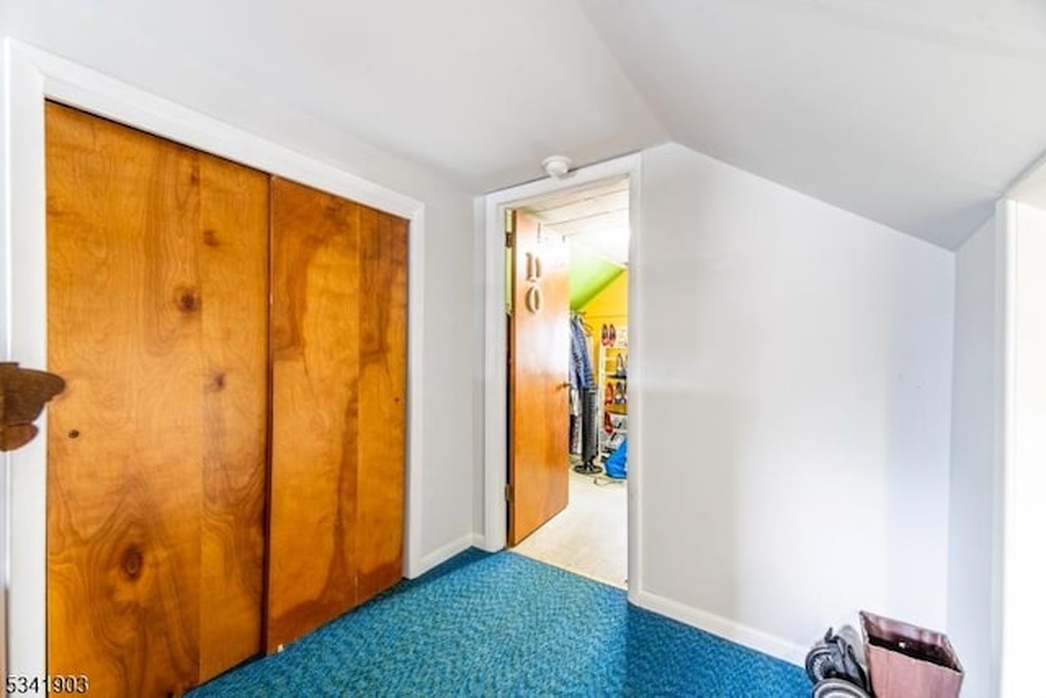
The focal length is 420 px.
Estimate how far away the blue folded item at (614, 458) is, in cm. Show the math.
Edges: (623, 438), (622, 479)
Physical size ≈ 39.5 cm
Apparent size = √((623 − 622)² + (479 − 438)²) = 41 px
Distance from the camera = focal length × physical size ÷ apparent size = 420 × 39.5 ÷ 41 = 404.6 cm
